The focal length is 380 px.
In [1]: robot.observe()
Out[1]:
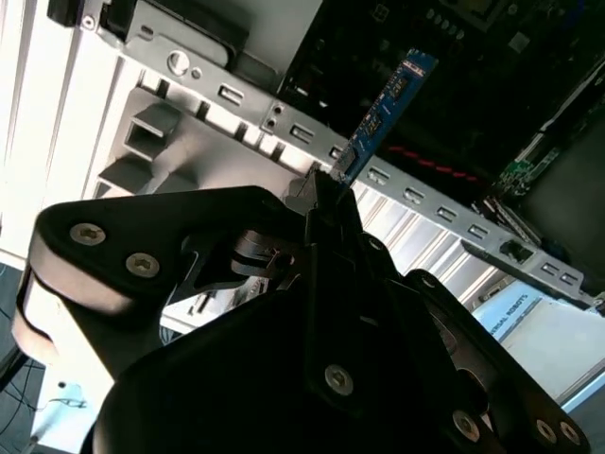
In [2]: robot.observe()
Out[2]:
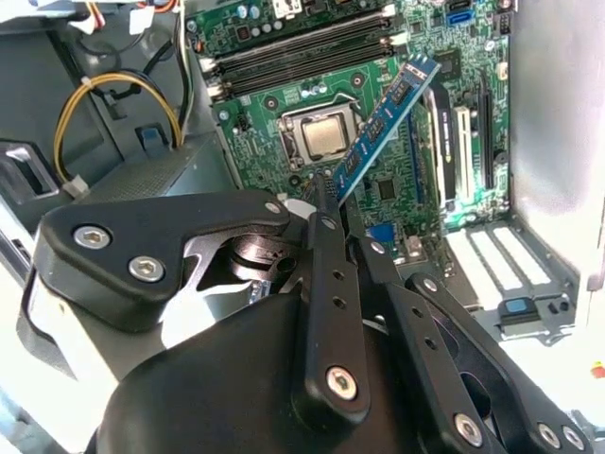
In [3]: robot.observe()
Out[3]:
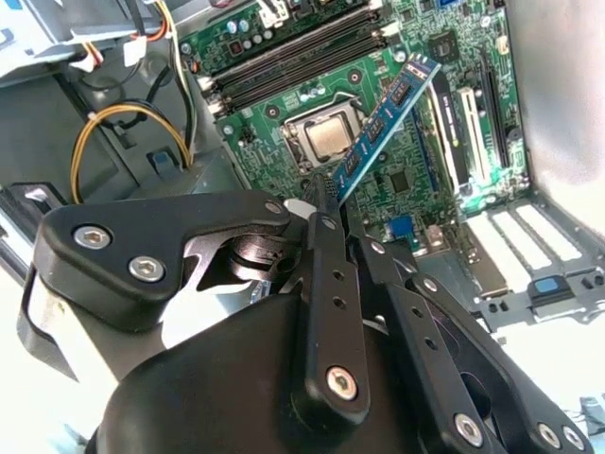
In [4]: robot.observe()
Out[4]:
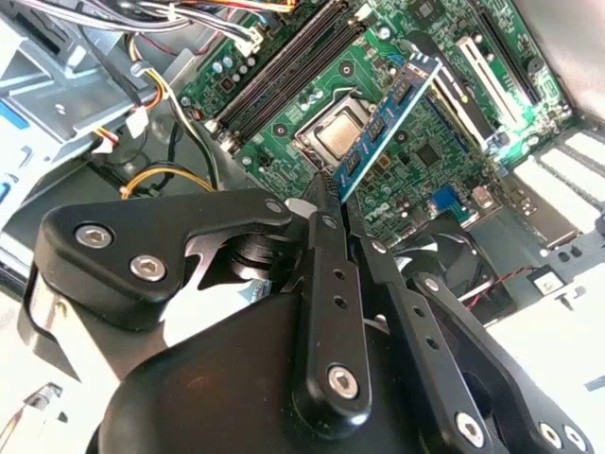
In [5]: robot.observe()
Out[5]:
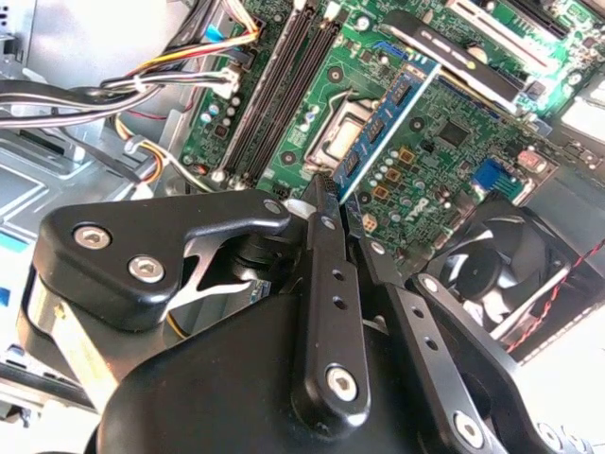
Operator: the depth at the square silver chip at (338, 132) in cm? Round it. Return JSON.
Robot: {"answer_cm": 30}
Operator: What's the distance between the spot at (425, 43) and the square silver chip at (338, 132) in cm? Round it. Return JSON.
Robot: {"answer_cm": 10}
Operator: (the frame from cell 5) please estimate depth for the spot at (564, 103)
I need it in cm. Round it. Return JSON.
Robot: {"answer_cm": 28}
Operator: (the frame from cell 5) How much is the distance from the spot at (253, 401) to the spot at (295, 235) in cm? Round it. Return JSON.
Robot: {"answer_cm": 6}
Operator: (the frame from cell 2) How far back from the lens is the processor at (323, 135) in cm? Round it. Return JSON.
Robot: {"answer_cm": 33}
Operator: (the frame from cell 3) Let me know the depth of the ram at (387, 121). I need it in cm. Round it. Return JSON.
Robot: {"answer_cm": 16}
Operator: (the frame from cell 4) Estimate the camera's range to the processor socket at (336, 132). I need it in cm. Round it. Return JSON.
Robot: {"answer_cm": 33}
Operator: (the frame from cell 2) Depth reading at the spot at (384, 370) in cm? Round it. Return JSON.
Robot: {"answer_cm": 8}
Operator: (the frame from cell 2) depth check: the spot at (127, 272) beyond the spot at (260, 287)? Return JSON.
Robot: {"answer": false}
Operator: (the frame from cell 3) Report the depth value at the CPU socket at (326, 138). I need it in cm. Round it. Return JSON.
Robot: {"answer_cm": 33}
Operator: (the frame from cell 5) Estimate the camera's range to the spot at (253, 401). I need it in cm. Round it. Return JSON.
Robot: {"answer_cm": 6}
